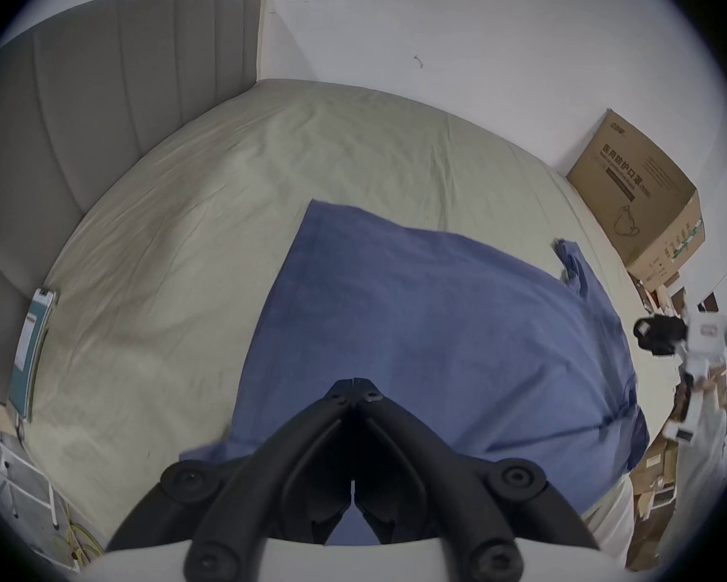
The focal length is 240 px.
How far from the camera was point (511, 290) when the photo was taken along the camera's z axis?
0.891 feet

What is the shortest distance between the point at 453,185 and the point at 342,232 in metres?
0.24

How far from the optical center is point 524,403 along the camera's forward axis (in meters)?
0.19

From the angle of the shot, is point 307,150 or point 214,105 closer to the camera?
point 307,150

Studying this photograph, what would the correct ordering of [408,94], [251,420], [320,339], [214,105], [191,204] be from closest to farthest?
[251,420], [320,339], [191,204], [214,105], [408,94]

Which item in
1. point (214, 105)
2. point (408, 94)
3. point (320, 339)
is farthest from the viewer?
point (408, 94)

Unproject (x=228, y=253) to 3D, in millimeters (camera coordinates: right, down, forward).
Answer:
(-134, -36, 212)

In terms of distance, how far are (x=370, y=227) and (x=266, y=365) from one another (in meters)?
0.18

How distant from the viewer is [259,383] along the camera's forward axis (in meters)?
0.16

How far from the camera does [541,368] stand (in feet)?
0.70

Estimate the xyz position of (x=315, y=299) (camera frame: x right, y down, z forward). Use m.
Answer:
(-0.042, 0.008, 0.209)

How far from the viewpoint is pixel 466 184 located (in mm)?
390

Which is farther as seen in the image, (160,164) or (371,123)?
(371,123)

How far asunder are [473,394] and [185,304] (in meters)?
0.27

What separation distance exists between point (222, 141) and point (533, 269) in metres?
0.56

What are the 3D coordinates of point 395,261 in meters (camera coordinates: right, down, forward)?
(0.035, -0.032, 0.252)

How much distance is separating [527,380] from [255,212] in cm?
35.1

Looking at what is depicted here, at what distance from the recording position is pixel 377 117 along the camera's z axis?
0.49m

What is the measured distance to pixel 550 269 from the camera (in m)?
0.33

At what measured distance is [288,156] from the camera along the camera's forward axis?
31.5cm

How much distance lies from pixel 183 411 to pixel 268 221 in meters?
0.20

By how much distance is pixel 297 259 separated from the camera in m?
0.23

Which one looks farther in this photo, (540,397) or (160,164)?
(160,164)
